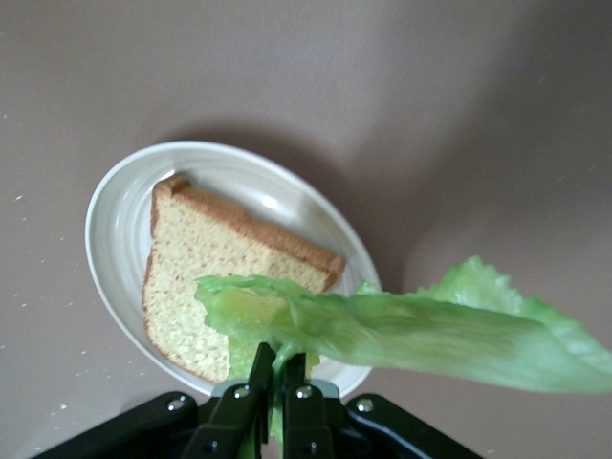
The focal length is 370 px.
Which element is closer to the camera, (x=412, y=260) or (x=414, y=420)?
(x=414, y=420)

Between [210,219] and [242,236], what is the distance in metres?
0.020

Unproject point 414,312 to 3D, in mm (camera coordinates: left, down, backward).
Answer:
(-41, 31, -142)

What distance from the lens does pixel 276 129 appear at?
7.81 inches

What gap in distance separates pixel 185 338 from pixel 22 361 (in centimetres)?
27.5

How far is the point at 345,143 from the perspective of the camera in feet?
0.629

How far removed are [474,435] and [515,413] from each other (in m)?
0.037

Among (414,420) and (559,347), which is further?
(559,347)

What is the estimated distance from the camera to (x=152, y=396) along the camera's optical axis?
361 millimetres

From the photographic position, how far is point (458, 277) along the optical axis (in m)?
0.144

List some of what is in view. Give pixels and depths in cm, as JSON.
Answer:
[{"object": "lettuce leaf", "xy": [430, 329], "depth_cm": 13.8}, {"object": "beige plate", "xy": [115, 240], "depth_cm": 24.9}]

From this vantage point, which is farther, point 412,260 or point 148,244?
point 148,244

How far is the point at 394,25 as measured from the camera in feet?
0.528

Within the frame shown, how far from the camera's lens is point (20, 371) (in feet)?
1.363

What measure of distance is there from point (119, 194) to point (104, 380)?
24.5 cm

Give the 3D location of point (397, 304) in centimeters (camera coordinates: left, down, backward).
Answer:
(-3.4, 2.9, -14.3)

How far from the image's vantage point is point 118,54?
0.204 meters

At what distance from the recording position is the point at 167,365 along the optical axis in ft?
0.973
